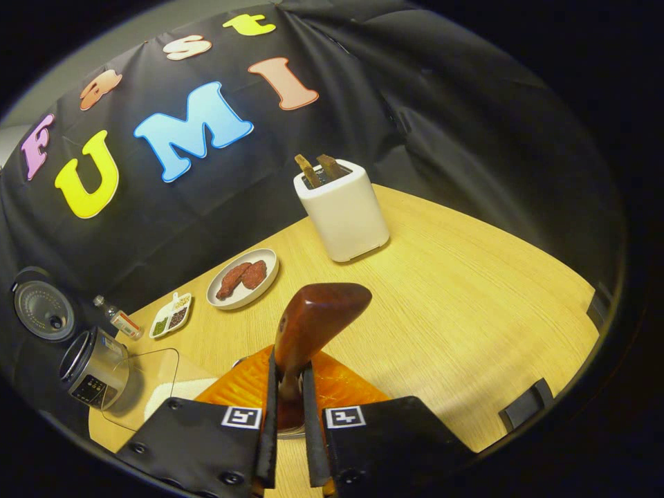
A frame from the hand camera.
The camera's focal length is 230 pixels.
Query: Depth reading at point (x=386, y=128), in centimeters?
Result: 76 cm.
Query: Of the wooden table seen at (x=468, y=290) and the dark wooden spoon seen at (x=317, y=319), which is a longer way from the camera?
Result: I think the wooden table.
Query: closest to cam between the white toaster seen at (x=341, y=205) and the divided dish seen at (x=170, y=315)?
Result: The white toaster is nearer.
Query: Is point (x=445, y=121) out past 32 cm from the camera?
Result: Yes
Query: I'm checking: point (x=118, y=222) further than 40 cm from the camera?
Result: Yes
